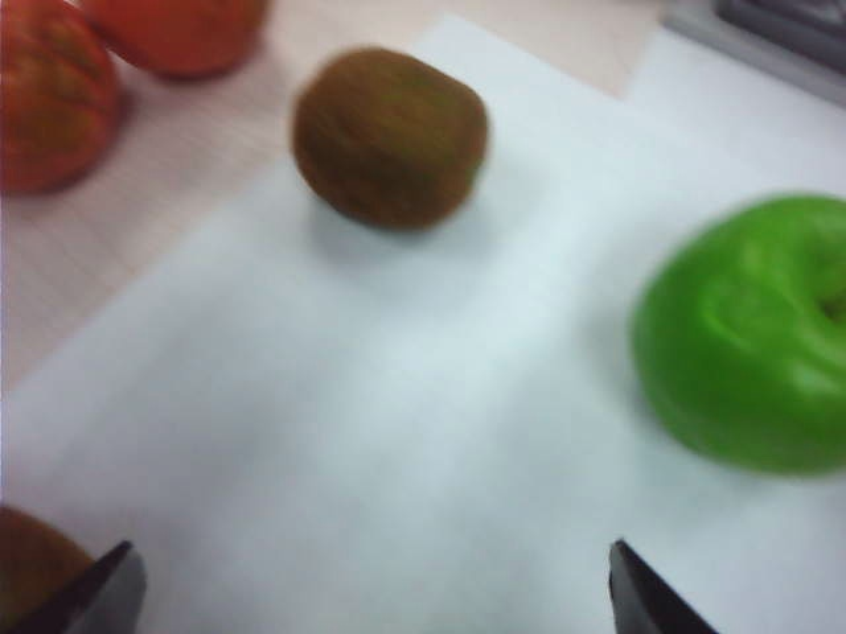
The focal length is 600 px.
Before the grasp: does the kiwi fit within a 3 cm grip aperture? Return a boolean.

false

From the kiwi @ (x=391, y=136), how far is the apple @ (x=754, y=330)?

11.8 cm

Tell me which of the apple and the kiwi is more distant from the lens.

the kiwi

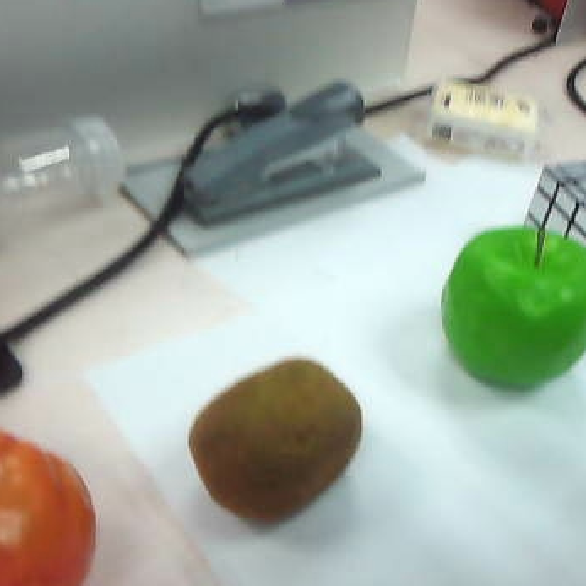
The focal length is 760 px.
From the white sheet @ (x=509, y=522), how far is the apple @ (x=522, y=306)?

9.6 cm

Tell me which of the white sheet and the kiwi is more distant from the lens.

the white sheet

